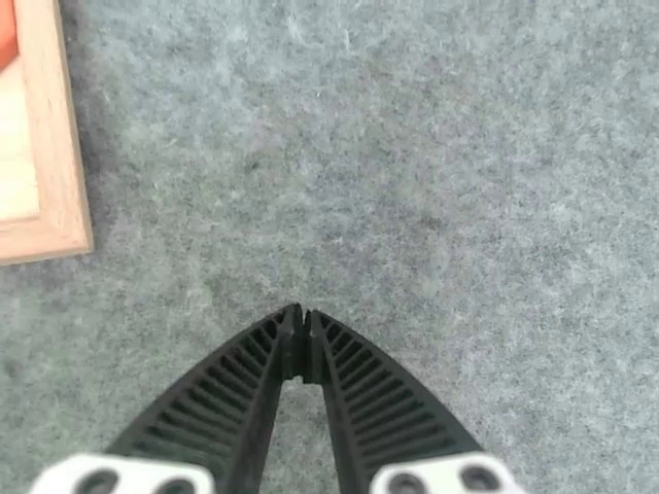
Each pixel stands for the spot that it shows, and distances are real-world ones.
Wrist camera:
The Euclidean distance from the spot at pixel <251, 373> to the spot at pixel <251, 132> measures 3.1 in.
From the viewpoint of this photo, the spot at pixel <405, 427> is 3.4 in away.
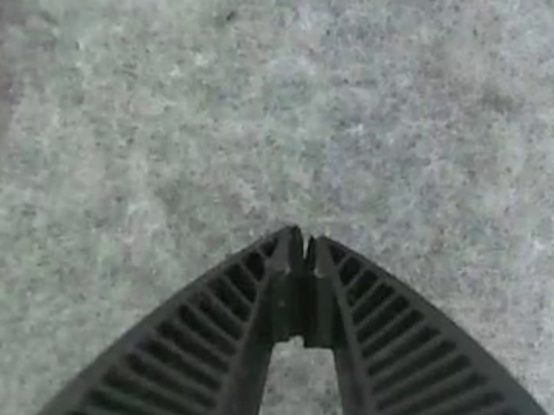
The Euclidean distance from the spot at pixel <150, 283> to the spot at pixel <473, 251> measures 2.7 in.
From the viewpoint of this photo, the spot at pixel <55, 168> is 5.6 in away.
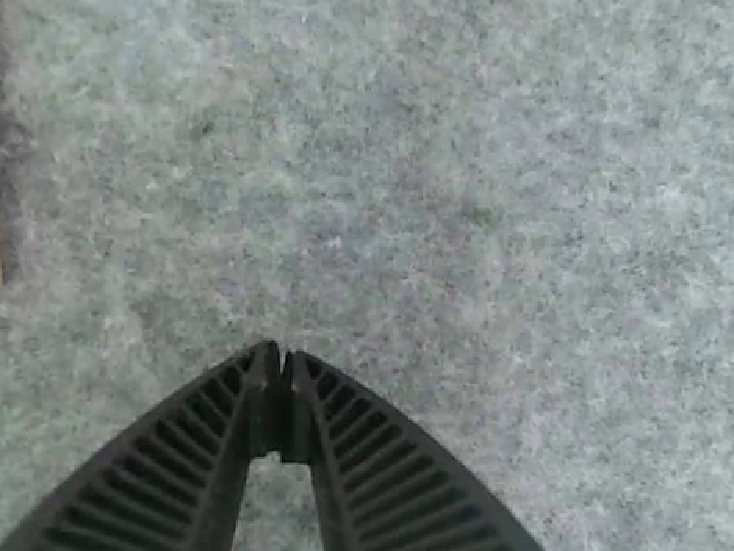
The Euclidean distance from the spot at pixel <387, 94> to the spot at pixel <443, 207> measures 1.1 in.
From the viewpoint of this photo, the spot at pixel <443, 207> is 6.4 in away.
